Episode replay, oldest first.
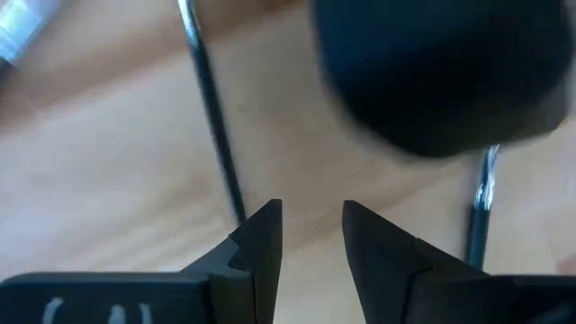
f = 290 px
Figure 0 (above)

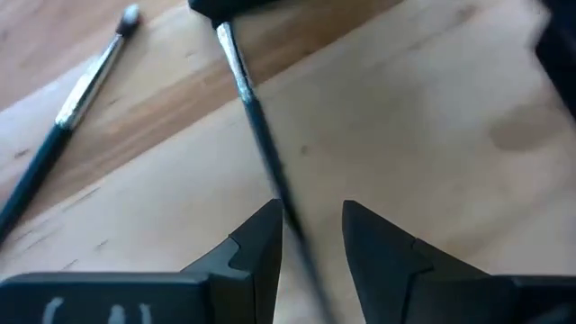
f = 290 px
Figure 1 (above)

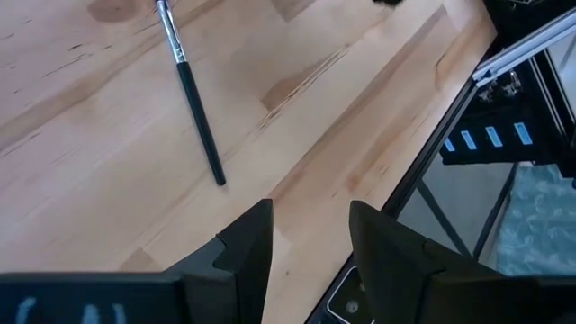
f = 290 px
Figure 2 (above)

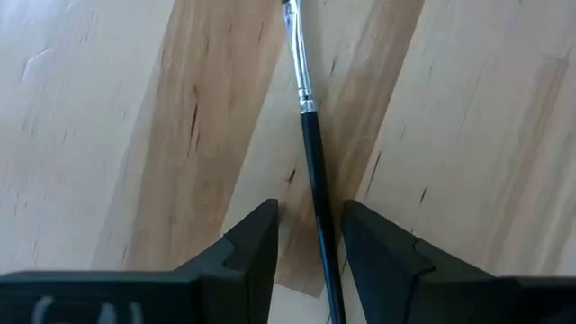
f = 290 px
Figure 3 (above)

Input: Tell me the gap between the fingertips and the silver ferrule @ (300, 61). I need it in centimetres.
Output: 5.5 cm.
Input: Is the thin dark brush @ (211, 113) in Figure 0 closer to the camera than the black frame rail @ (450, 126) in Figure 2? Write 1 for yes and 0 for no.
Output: 1
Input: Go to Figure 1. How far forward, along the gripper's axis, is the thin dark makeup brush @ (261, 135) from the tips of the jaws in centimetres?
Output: 1.3 cm.
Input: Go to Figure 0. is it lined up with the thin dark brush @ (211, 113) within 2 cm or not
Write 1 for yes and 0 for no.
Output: 0
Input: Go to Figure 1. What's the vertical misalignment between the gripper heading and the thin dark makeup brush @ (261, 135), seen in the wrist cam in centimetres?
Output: Up: 2.7 cm.
